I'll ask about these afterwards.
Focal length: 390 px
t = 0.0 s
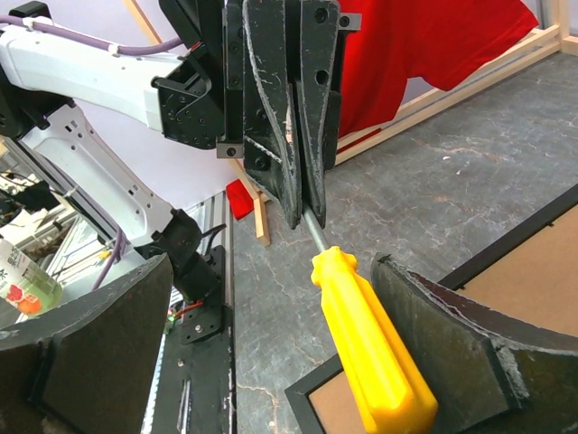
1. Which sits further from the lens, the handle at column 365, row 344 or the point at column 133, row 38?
point at column 133, row 38
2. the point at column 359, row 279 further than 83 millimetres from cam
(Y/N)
Y
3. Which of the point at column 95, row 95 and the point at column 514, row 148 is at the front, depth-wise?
point at column 95, row 95
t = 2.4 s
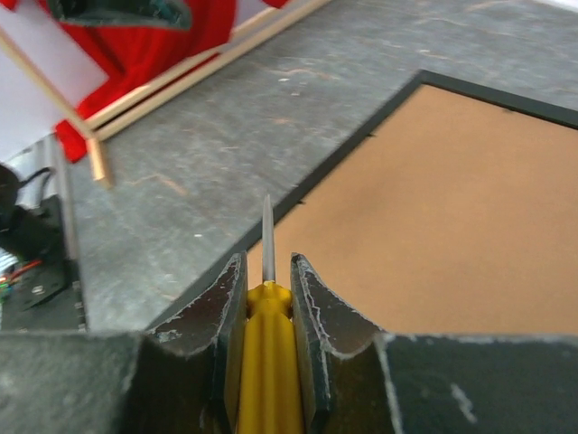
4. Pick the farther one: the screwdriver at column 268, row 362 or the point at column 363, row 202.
point at column 363, row 202
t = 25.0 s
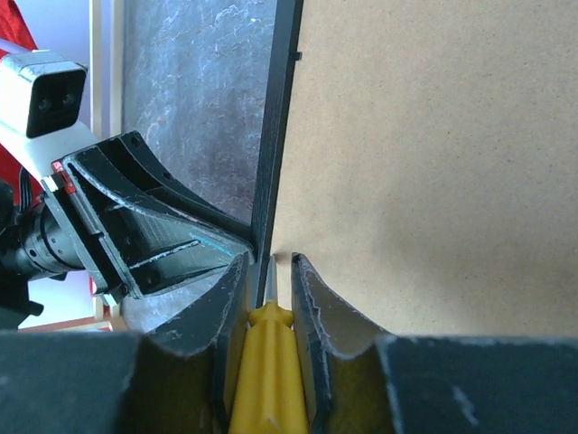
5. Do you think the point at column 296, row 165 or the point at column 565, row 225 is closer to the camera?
point at column 565, row 225
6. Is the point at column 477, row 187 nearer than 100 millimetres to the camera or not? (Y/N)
N
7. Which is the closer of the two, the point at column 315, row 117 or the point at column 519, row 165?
point at column 519, row 165
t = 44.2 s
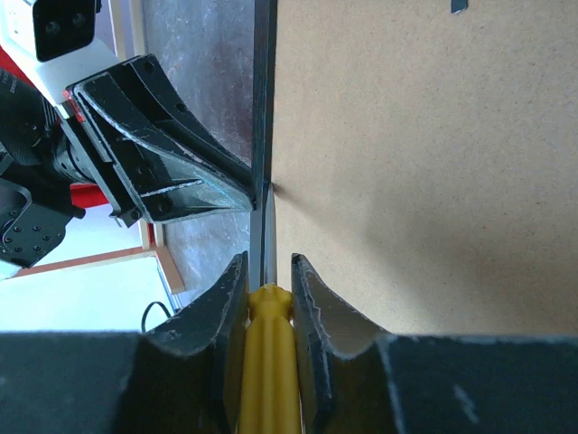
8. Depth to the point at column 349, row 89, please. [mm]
148
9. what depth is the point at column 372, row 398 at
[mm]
39
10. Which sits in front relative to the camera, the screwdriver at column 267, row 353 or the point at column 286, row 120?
screwdriver at column 267, row 353
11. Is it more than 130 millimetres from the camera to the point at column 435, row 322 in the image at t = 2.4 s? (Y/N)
Y
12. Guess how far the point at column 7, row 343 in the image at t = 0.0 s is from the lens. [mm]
66
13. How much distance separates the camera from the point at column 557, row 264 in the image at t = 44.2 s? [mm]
94
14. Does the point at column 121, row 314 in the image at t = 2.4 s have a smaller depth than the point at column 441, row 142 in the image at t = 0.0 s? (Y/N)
Y
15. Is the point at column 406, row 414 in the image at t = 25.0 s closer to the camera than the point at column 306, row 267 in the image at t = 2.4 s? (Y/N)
Y
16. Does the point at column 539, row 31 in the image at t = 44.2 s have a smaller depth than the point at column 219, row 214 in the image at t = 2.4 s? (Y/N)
Y
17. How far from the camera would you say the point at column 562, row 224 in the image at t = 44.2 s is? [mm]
92
